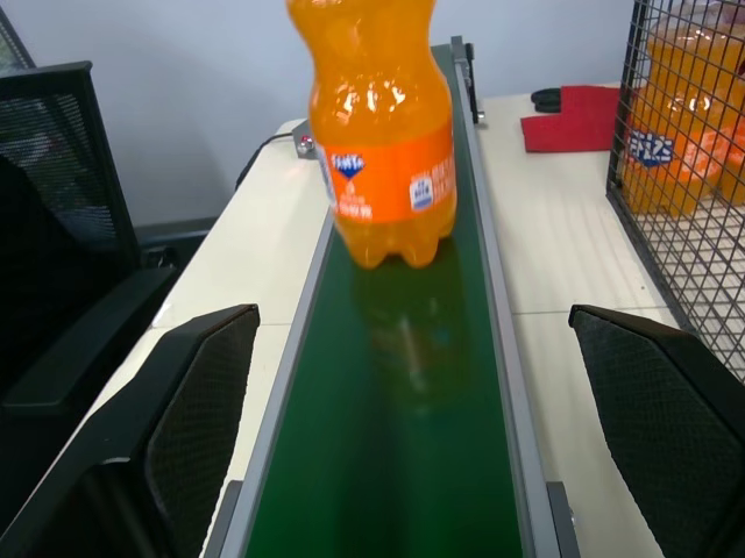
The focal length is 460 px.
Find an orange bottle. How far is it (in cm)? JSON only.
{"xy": [378, 135], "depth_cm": 19.3}
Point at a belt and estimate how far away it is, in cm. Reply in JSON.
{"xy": [397, 430], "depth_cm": 15.4}
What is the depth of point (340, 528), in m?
0.132
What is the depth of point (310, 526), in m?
0.133
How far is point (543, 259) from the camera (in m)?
0.325
